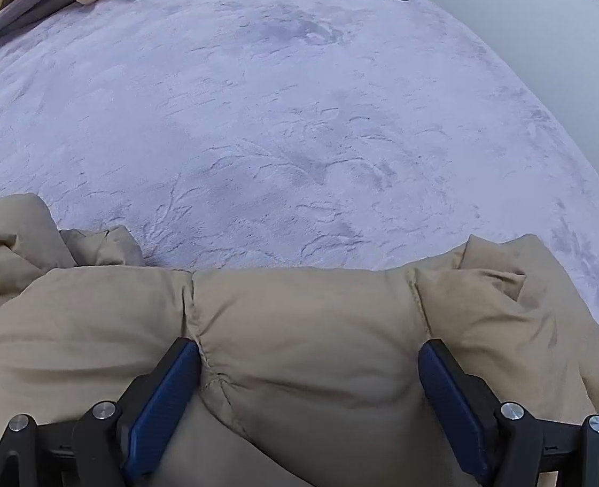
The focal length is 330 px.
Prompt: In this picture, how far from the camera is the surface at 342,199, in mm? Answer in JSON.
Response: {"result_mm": 229}

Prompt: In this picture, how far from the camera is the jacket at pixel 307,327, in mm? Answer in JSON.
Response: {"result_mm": 122}

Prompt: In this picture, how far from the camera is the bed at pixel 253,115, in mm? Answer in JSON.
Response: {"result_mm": 252}

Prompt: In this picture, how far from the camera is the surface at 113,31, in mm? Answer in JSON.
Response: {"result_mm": 292}

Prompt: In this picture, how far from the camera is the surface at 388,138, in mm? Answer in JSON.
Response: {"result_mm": 268}

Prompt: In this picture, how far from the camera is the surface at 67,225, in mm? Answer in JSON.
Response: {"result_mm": 184}

